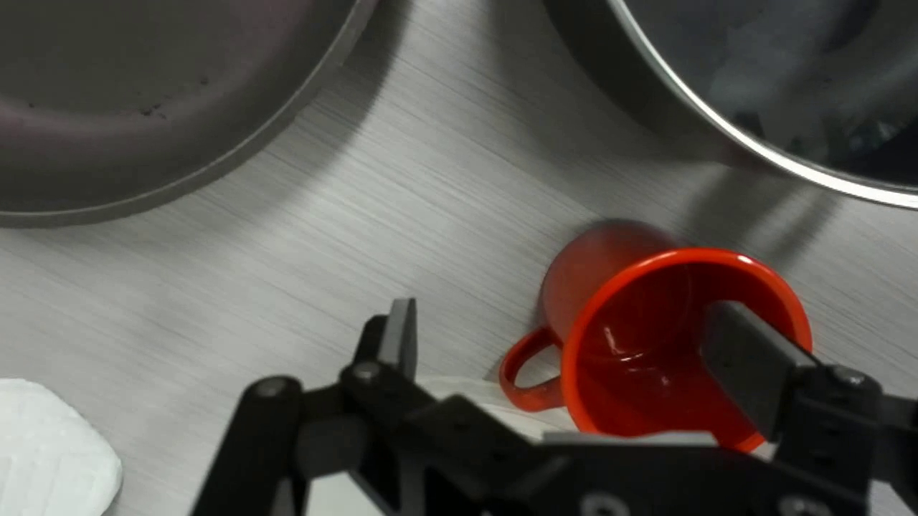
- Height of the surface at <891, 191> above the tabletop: 11 cm
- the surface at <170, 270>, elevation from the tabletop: 0 cm
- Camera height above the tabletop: 26 cm
